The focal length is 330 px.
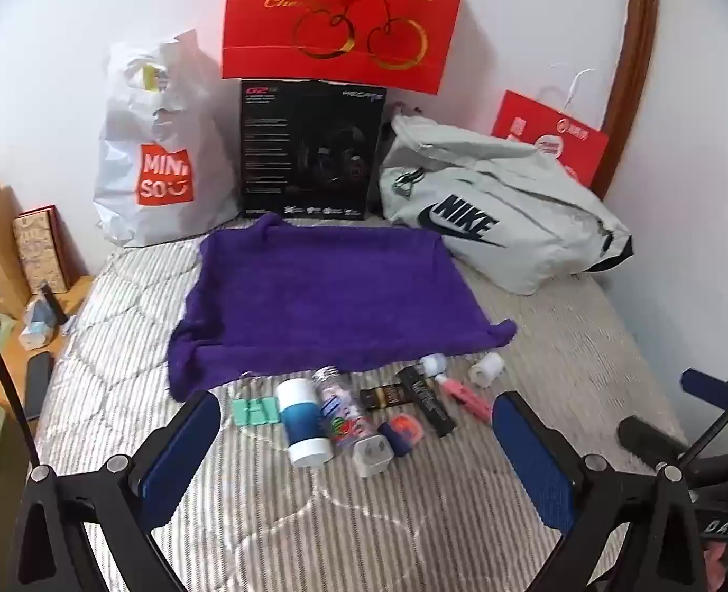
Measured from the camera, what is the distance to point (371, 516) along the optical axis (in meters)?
0.23

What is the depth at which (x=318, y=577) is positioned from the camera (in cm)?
18.4

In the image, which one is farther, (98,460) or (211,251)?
(211,251)

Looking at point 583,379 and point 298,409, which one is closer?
point 298,409

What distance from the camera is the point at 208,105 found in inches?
13.37

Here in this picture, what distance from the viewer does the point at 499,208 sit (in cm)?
42.6

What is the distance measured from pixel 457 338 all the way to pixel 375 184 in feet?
1.04

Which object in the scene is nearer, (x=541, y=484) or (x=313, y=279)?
(x=541, y=484)

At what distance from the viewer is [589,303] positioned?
49.7cm

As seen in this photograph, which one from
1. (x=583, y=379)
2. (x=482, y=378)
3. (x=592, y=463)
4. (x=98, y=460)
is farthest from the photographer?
(x=583, y=379)

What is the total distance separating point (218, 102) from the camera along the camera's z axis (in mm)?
382

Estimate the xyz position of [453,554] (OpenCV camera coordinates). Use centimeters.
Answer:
(8.0, 22.3, 20.8)

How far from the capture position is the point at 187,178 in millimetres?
360

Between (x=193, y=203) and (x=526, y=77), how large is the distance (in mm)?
632

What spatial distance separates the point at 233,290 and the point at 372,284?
181 millimetres

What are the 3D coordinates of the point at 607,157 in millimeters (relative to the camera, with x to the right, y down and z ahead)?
(575, -327, 555)

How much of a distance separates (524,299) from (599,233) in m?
0.16

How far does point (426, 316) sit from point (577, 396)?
23.5 centimetres

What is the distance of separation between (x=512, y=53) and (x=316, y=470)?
704mm

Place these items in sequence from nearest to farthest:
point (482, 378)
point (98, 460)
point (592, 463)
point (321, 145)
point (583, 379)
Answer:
1. point (592, 463)
2. point (98, 460)
3. point (482, 378)
4. point (583, 379)
5. point (321, 145)

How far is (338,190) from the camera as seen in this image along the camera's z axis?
505mm

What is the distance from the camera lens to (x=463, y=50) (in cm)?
43.0

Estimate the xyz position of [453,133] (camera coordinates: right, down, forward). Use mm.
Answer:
(133, -240, 425)
